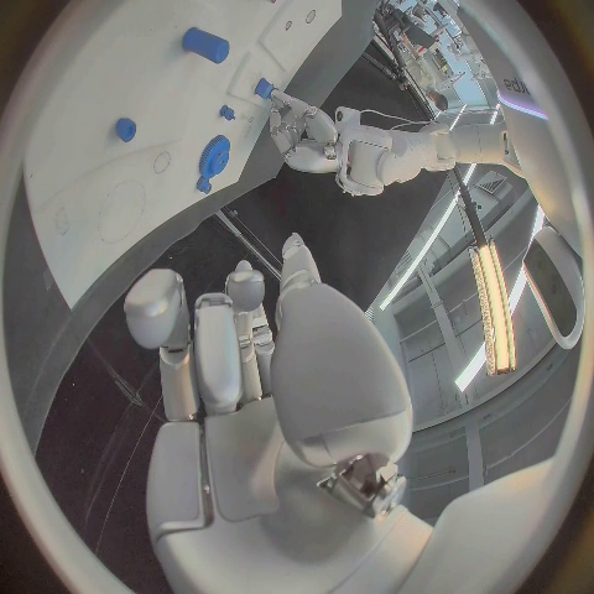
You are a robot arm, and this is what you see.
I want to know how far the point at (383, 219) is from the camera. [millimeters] ~1126 millimeters.
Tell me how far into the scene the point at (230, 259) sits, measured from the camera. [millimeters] ~876 millimeters.
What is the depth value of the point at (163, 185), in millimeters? ~158 millimeters.
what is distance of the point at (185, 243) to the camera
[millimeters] ~677 millimeters.
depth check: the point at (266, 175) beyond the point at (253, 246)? No.
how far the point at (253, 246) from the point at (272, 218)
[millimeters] ~242 millimeters.
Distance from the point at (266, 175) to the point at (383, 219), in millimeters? ~970 millimeters.
